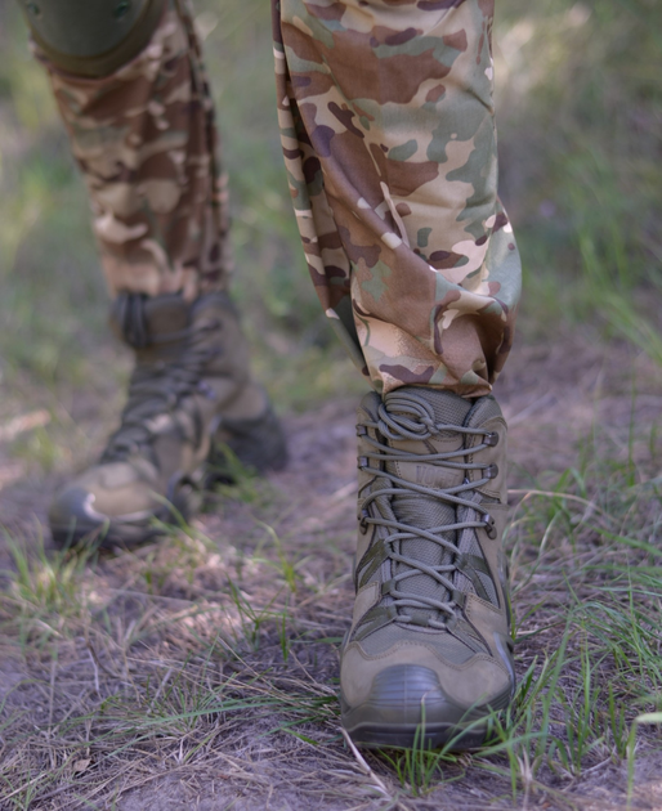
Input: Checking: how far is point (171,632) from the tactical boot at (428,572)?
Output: Straight line: 243 mm.
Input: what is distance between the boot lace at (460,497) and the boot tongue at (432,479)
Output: I'd say 24 mm.
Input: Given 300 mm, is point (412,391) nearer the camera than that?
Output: No.
